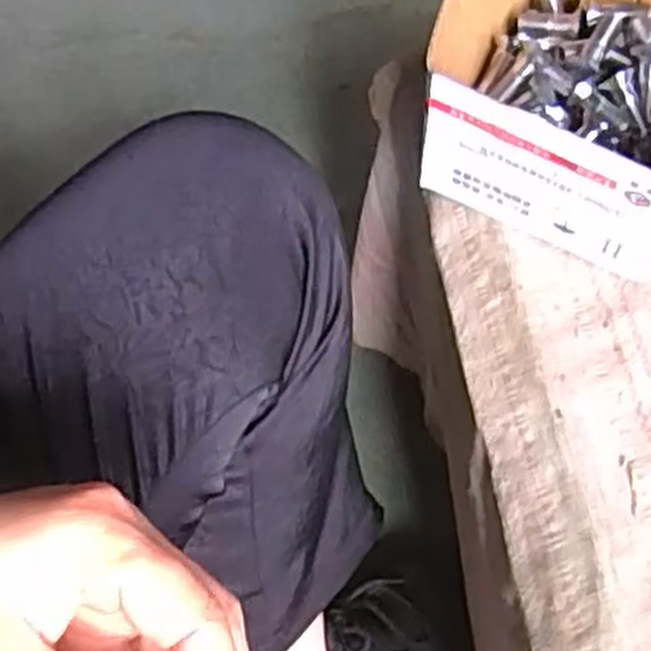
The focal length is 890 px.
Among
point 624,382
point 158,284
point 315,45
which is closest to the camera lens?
point 158,284

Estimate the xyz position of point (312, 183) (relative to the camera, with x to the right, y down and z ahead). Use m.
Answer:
(-0.005, -0.064, 0.405)

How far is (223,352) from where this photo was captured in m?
0.378

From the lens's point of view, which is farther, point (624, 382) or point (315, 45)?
point (315, 45)

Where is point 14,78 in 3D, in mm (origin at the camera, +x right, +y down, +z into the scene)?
(-324, -261, 973)

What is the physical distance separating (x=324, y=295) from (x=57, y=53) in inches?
27.51

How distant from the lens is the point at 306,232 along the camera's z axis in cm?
39.6

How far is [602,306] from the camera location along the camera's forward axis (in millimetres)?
436

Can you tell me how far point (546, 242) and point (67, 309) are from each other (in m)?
0.236

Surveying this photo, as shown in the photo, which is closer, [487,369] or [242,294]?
[242,294]

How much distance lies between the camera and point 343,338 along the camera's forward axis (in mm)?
427

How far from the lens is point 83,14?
1.008 metres

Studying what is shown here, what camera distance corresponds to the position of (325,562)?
1.679 ft

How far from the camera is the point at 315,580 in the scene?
51.0cm

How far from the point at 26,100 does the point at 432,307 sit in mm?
559

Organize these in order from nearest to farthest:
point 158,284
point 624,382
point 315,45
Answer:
point 158,284, point 624,382, point 315,45

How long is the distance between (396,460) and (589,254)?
317 millimetres

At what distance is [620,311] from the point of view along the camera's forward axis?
0.434 meters

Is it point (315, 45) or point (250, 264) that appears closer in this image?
point (250, 264)

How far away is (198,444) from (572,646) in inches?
6.99

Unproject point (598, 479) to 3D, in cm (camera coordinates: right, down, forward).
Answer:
(12.3, 6.9, 39.2)

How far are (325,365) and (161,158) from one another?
0.119 m

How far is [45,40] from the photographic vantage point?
99.1 centimetres
